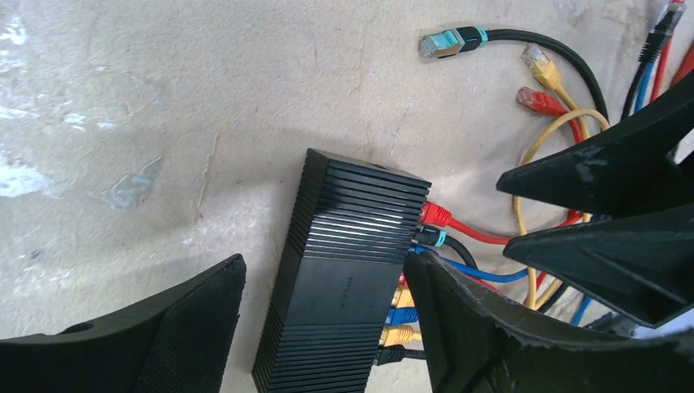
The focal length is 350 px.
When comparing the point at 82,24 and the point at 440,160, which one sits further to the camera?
the point at 440,160

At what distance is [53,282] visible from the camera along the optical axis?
0.14m

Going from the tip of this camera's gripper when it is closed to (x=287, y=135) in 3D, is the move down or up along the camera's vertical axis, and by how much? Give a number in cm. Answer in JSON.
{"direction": "up", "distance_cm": 5.7}

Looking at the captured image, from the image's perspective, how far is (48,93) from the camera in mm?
127

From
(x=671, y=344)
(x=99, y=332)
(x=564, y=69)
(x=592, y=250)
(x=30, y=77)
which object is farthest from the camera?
(x=564, y=69)

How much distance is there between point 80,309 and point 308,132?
0.432 ft

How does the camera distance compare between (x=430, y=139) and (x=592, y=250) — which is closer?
(x=592, y=250)

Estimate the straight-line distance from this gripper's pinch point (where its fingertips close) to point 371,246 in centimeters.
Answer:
4.4

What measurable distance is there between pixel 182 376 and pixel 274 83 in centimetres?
12.6

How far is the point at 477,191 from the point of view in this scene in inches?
10.57

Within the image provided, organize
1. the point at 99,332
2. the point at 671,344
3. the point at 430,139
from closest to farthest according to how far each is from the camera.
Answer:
the point at 671,344 → the point at 99,332 → the point at 430,139

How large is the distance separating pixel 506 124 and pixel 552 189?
0.208 ft

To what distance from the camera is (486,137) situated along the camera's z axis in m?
0.26

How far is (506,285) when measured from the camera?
0.32m

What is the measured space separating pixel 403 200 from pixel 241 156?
85 mm

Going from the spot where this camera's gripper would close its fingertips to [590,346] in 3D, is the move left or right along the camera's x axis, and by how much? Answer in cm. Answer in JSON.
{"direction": "right", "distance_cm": 4.7}

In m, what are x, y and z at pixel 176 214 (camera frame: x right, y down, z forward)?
(-0.081, 0.007, 0.162)

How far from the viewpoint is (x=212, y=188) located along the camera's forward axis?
0.17m

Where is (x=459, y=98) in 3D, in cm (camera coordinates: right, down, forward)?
(7.1, -6.7, 23.1)

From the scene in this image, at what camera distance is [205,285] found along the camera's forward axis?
4.64 inches

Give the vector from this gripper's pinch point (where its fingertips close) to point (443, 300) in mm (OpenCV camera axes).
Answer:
(43, 14, -14)

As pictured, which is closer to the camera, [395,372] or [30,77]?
[30,77]

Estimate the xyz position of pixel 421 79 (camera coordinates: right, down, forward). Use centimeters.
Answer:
(4.2, -7.2, 21.1)

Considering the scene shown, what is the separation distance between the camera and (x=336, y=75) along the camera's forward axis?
18.3cm

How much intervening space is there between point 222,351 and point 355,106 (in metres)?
0.14

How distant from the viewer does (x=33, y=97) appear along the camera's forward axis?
12.5cm

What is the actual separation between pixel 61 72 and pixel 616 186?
0.29 meters
